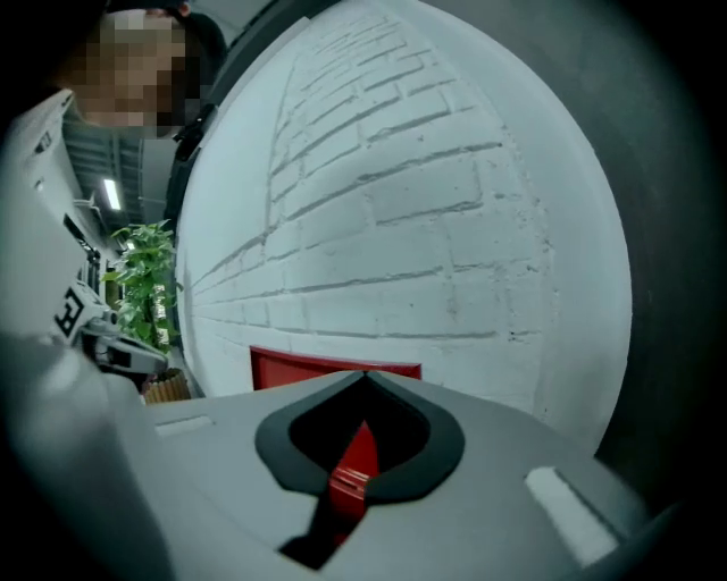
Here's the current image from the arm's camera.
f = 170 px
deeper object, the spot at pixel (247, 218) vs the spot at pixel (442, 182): The spot at pixel (247, 218).
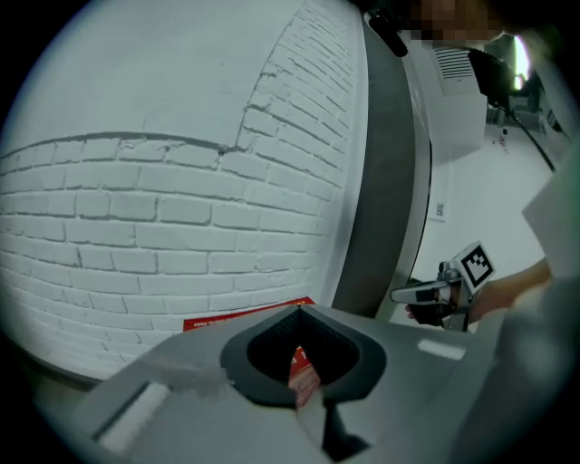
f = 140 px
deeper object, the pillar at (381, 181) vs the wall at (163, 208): The pillar.
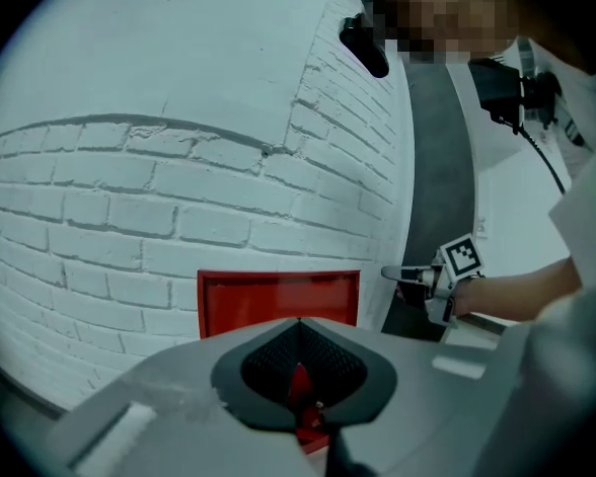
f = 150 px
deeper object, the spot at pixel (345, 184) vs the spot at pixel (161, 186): The spot at pixel (345, 184).
